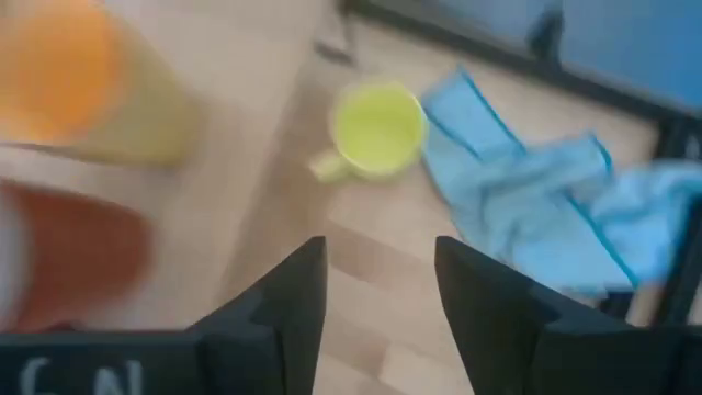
How far is the yellow mug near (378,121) from the fingertips along the camera's axes (x right, y down, z forward)? Express x, y, z in cm as the signed offset from the fingertips to it.
(1.8, -9.2, 24.0)

Relative to the point where the closed fingertips meet, find the position of the handle along the camera axes x right, y down, z forward. Give the answer in cm.
(-3.3, -5.2, 31.6)

